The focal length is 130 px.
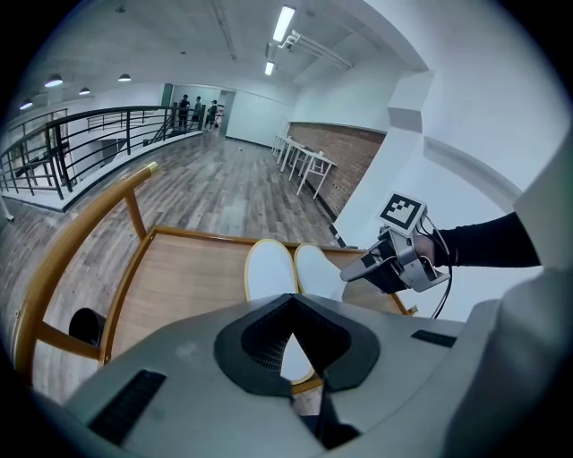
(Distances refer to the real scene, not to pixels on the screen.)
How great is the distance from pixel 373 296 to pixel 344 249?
0.17 metres

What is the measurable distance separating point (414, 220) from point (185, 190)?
1991 mm

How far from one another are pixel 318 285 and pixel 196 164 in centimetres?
283.8

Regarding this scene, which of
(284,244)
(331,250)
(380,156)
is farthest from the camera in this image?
(380,156)

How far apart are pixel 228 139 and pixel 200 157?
3.33 meters

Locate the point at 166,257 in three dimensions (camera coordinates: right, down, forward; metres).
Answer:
(-0.240, 0.055, 0.206)

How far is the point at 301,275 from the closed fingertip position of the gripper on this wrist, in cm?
19.6

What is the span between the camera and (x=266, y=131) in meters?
4.55

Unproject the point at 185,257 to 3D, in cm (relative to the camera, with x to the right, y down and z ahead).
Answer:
(-20.5, 5.6, 22.6)

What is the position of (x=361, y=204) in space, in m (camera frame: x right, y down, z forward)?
(0.811, -0.282, 1.432)

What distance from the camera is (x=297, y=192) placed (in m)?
2.39

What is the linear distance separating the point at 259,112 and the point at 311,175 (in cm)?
372.4

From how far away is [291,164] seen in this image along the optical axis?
3.94m

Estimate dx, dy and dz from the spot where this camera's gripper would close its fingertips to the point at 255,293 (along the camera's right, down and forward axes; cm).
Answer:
(-6.6, 5.7, 10.4)

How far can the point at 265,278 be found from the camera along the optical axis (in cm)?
24.4

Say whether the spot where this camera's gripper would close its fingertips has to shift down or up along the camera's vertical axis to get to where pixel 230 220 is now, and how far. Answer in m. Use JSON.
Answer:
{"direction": "up", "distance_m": 0.141}

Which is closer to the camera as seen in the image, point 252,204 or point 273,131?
point 252,204

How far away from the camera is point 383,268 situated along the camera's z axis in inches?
8.28

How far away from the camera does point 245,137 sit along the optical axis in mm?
4614

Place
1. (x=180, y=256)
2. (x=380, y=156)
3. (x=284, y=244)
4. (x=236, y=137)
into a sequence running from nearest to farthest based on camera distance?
(x=180, y=256) < (x=284, y=244) < (x=380, y=156) < (x=236, y=137)

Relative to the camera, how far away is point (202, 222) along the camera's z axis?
1170 mm

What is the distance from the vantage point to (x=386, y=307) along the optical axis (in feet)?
0.99

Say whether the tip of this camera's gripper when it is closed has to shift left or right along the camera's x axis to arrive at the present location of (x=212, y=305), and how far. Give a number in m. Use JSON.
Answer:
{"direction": "left", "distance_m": 0.134}

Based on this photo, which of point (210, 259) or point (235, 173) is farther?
point (235, 173)

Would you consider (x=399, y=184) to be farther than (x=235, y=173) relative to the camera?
No

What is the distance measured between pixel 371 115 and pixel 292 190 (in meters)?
1.77

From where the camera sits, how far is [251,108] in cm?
397.3
